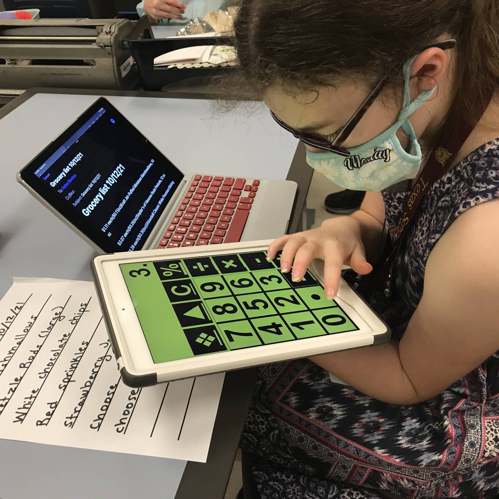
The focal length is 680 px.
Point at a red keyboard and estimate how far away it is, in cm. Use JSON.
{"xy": [211, 212], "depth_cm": 75.2}
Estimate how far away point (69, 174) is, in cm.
66.2
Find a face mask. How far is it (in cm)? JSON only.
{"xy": [378, 153], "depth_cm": 61.6}
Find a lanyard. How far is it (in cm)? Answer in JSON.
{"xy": [418, 194], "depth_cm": 65.2}
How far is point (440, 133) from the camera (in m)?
0.61
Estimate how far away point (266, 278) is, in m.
0.59
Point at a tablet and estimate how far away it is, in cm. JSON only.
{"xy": [221, 312], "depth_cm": 54.7}
